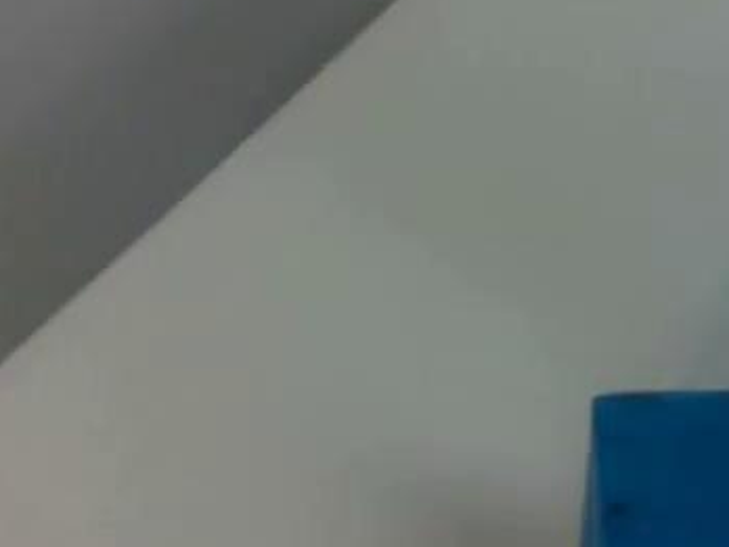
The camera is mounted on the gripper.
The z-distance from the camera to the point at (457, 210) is 0.252 meters.
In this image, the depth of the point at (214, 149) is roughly 0.311 meters.
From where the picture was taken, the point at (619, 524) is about 0.151 meters away.
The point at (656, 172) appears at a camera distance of 0.252 meters.
